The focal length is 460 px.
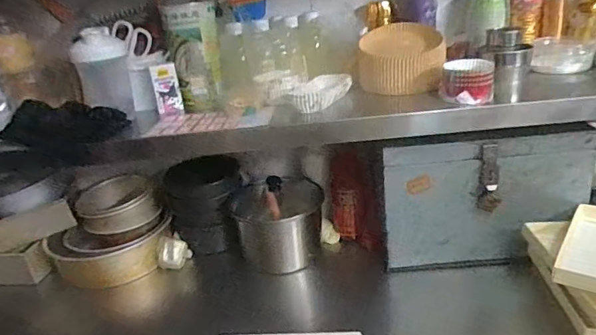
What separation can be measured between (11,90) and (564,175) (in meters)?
1.044

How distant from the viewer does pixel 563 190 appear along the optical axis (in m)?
0.785

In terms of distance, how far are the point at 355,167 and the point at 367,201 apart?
80 mm

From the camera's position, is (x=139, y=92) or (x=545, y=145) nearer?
(x=545, y=145)

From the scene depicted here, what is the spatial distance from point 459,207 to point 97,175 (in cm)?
75.3

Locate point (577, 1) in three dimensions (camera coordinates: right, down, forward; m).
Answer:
(0.523, -0.311, 0.859)

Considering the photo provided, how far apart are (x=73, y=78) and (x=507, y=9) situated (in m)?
0.887

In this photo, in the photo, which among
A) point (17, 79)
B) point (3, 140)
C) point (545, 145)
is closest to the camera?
point (545, 145)

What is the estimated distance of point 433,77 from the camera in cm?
77.7

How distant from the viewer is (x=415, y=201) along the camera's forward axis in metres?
0.804

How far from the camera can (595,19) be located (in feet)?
2.700

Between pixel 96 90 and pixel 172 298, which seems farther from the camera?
pixel 172 298

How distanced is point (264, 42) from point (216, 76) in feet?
0.376

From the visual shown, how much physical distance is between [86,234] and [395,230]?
0.658m

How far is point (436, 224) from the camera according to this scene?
0.828 m

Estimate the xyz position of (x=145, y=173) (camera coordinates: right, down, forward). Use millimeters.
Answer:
(-387, 14, 1161)

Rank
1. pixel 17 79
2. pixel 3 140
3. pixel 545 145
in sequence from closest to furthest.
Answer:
pixel 545 145
pixel 3 140
pixel 17 79

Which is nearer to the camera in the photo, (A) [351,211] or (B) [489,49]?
(B) [489,49]

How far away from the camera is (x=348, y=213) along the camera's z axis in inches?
37.39

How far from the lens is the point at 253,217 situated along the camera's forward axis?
0.949 m

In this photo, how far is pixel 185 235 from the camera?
0.956 meters

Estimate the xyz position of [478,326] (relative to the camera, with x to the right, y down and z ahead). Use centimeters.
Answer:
(35.2, 31.1, 89.4)

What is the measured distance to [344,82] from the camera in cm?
79.1
